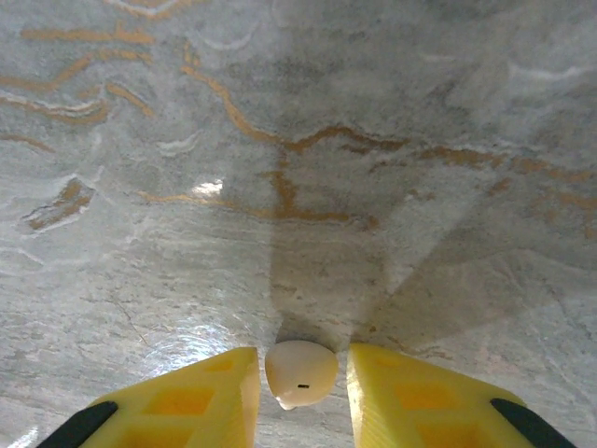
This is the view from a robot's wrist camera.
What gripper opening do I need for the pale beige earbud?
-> 1.8 cm
